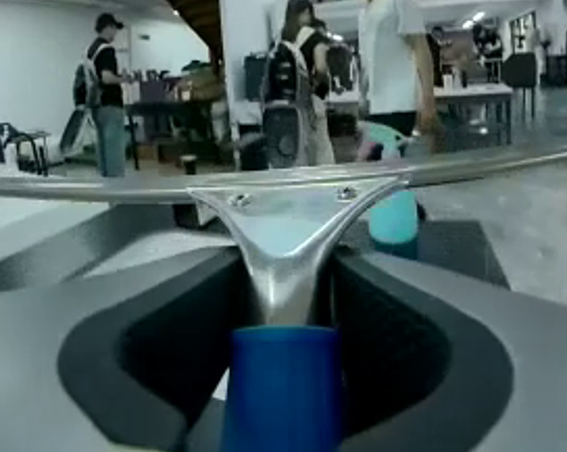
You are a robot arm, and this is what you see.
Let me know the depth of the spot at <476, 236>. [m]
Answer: It's about 0.521 meters away.
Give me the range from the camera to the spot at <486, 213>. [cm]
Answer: It's 206.9 centimeters away.
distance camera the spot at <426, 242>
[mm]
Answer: It's about 545 millimeters away.
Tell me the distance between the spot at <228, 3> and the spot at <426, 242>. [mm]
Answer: 3961 millimeters or so.
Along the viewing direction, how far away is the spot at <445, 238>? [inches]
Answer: Estimated at 21.2 inches.
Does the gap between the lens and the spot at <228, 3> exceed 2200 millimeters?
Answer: yes
